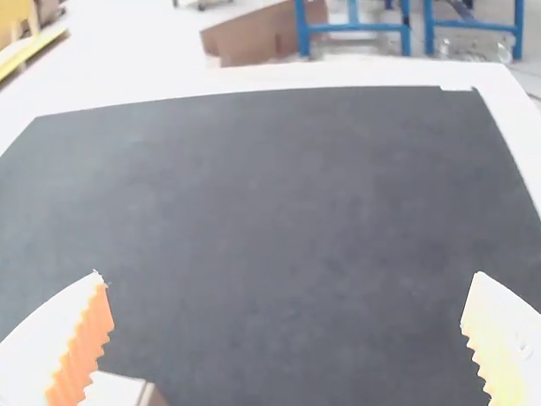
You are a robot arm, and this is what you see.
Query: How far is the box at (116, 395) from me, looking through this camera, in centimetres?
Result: about 32.7 centimetres
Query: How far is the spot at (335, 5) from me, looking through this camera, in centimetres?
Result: about 408.2 centimetres
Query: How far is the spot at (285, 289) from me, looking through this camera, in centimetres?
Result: about 52.3 centimetres
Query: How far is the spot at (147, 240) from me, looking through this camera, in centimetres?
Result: about 61.7 centimetres
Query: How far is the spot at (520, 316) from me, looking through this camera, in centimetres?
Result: about 10.9 centimetres
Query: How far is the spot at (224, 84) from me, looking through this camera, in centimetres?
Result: about 101.3 centimetres
